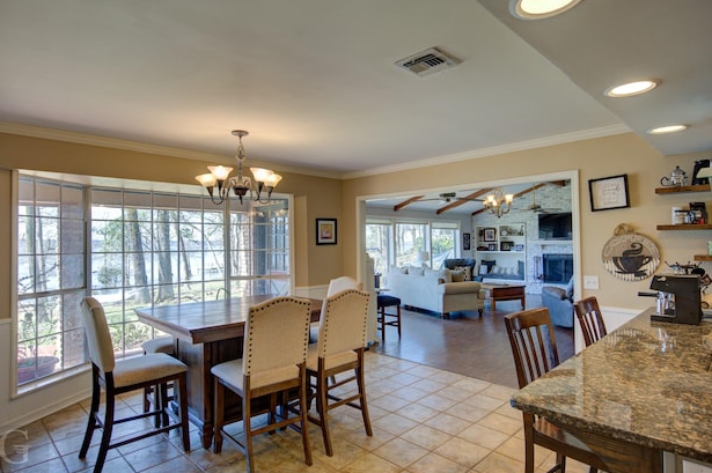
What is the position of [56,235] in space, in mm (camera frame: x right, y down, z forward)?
(-2784, -11, 3685)

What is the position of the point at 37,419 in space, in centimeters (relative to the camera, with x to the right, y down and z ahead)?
(-264, 151, 329)

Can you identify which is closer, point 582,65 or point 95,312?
point 582,65

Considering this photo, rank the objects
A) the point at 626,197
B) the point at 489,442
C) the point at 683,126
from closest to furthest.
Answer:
the point at 683,126
the point at 489,442
the point at 626,197

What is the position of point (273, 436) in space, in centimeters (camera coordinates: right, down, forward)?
(-61, 148, 295)

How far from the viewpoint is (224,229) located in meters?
4.91

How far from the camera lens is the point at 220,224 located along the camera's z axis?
495 centimetres

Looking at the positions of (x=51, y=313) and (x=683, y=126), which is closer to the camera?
(x=683, y=126)

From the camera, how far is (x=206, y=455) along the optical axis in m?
2.68

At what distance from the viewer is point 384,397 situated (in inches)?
143

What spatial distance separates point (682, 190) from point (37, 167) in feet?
16.9

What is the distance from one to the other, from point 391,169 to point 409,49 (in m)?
3.19

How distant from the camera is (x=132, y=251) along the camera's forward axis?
4.28 meters

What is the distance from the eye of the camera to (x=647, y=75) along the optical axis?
162 cm

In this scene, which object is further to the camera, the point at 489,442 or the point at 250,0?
the point at 489,442

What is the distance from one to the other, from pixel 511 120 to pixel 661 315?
5.70ft

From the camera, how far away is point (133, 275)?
14.1 ft

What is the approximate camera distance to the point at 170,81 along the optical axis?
2354mm

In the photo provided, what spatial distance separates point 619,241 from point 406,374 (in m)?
2.39

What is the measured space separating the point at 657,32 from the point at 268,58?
165cm

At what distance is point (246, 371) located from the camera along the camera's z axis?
93.5 inches

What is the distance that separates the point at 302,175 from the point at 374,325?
2.25m

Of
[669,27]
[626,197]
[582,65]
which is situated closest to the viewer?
[669,27]
